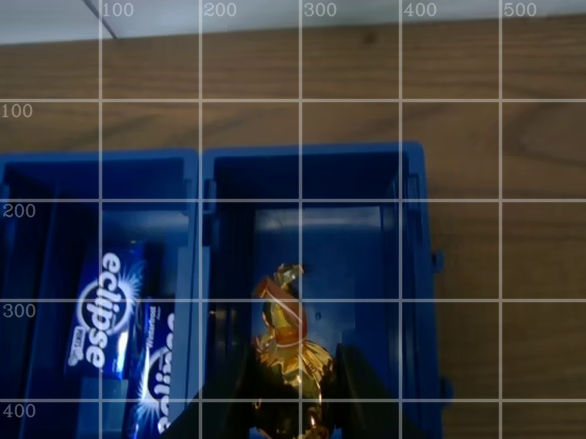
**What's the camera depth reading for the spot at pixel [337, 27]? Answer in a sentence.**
The spot at pixel [337, 27] lies at roughly 29.2 centimeters from the camera.

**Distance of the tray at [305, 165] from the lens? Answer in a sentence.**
Along the camera's viewing axis, the tray at [305, 165] is 19.3 centimeters out.

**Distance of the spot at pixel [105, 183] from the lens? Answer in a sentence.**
Looking through the camera, the spot at pixel [105, 183] is about 21.7 centimeters away.

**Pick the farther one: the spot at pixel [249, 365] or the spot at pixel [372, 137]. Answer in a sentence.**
Depth comparison of the spot at pixel [249, 365] and the spot at pixel [372, 137]: the farther is the spot at pixel [372, 137].

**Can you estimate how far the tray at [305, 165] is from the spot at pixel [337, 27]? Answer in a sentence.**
Going straight from the spot at pixel [337, 27] to the tray at [305, 165] covers 15.4 centimeters.

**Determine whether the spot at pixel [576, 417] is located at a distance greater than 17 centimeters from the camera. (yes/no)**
Yes

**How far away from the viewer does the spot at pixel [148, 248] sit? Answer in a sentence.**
The depth of the spot at pixel [148, 248] is 24.3 centimeters.

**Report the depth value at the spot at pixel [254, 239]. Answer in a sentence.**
The distance from the camera to the spot at pixel [254, 239] is 25.5 centimeters.

